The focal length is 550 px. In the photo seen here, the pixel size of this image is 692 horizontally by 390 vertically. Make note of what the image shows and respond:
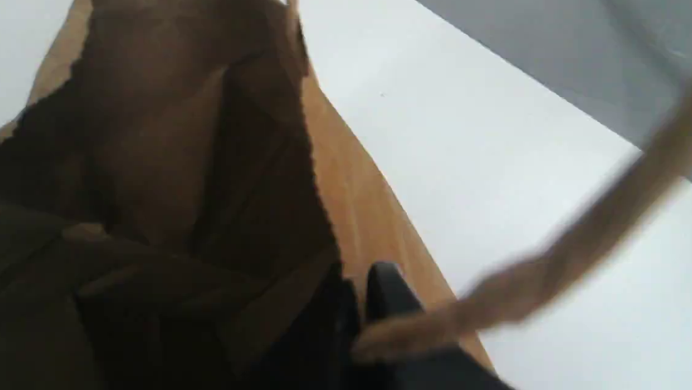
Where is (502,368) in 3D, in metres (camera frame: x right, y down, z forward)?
(0.099, 0.109, 0.355)

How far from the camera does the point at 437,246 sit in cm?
40.3

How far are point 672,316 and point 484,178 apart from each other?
0.150 m

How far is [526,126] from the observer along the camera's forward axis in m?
0.429

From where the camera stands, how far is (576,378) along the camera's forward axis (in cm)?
34.1

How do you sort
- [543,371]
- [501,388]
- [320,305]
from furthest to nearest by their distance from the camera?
[543,371], [320,305], [501,388]

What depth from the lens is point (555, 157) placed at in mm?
411

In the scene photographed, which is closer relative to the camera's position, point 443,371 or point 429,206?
point 443,371

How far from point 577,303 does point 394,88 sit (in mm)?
227

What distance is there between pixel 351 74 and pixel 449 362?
1.439 ft

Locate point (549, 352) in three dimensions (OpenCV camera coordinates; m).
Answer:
(0.128, 0.098, 0.351)

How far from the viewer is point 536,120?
16.90 inches

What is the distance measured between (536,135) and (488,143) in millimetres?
37

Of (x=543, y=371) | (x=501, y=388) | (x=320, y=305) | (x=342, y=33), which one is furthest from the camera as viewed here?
(x=342, y=33)

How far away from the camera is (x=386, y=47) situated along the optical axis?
0.501 m

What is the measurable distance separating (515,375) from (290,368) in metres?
0.310

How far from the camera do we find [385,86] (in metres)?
0.481

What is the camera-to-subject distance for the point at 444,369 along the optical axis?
7.6cm

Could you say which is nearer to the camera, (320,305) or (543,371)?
(320,305)

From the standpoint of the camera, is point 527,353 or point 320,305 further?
point 527,353

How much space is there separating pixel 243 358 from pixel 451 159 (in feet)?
0.721

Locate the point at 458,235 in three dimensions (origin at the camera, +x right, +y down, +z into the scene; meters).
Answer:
(0.081, 0.029, 0.403)

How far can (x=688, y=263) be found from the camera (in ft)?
1.159
